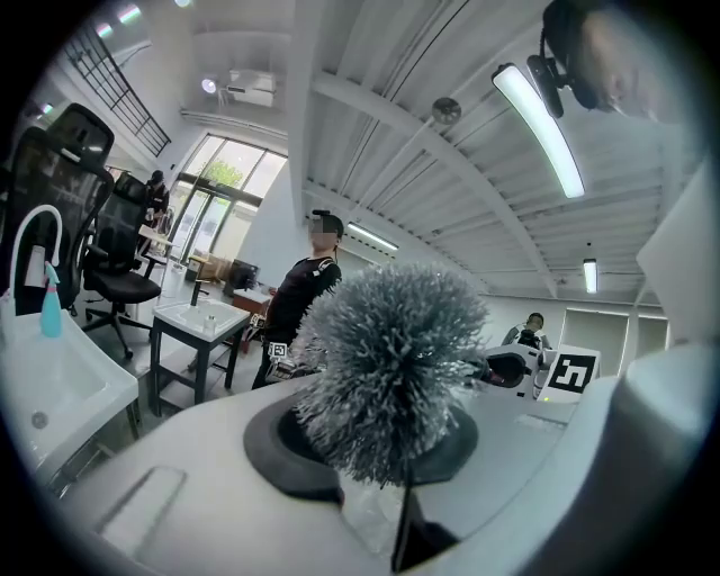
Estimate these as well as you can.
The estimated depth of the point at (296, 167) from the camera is 197.4 centimeters.
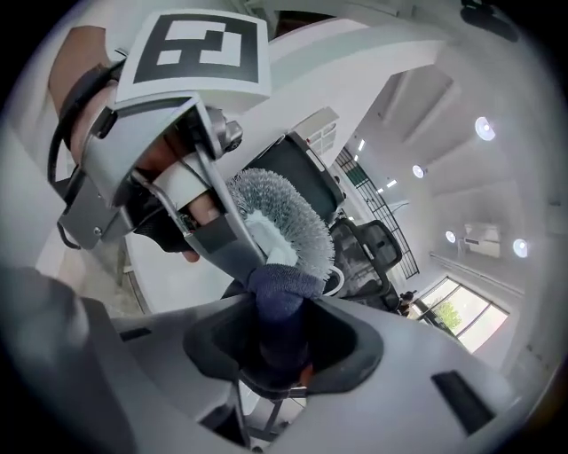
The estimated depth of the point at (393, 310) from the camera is 104.8 centimeters.
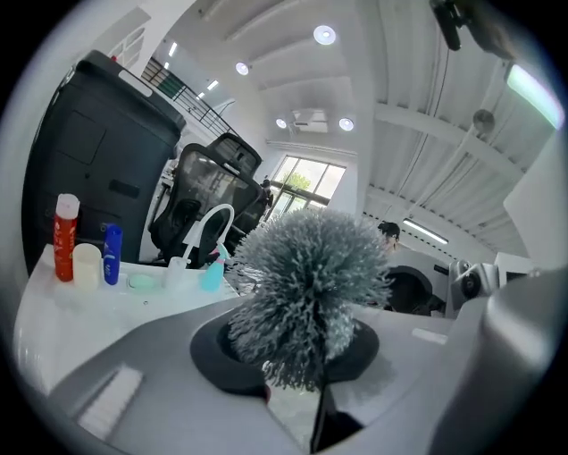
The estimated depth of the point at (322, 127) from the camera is 446.3 centimeters.
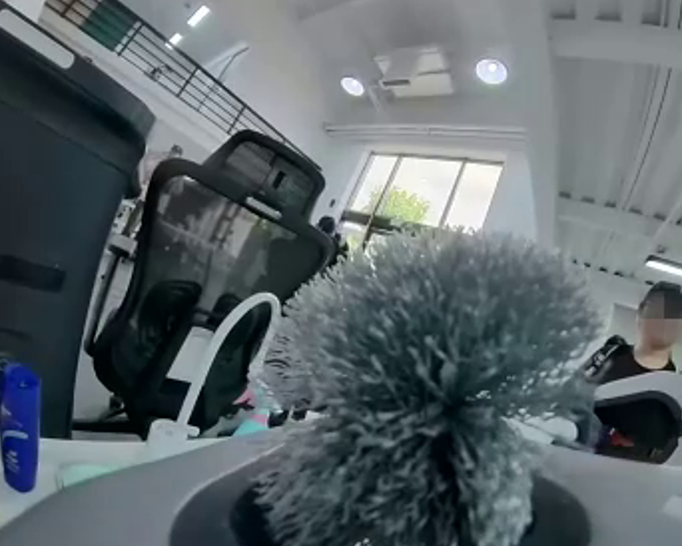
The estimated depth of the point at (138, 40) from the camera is 356.5 centimeters.
